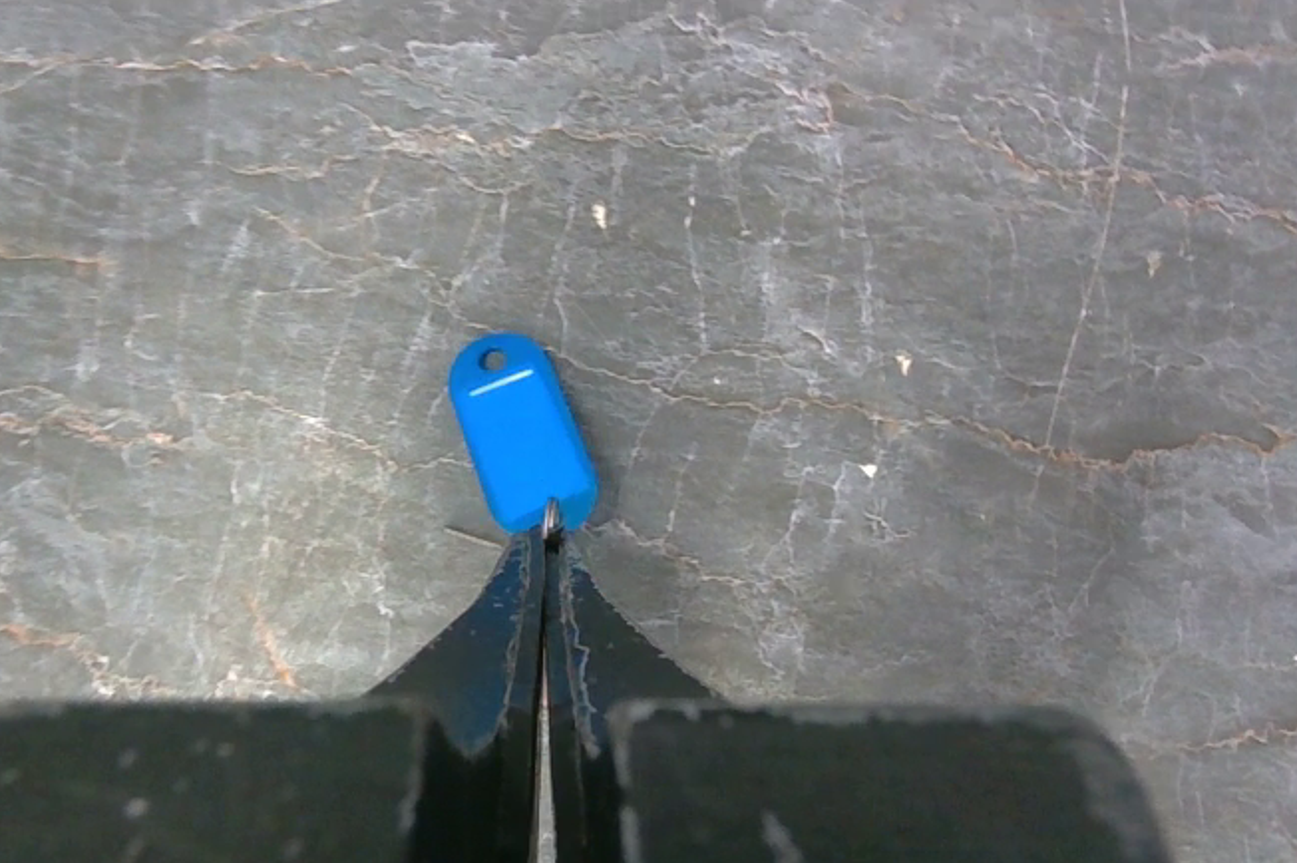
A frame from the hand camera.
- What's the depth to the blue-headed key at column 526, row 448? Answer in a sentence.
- The blue-headed key at column 526, row 448 lies at roughly 6.6in from the camera.
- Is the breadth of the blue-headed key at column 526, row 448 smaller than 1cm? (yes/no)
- No
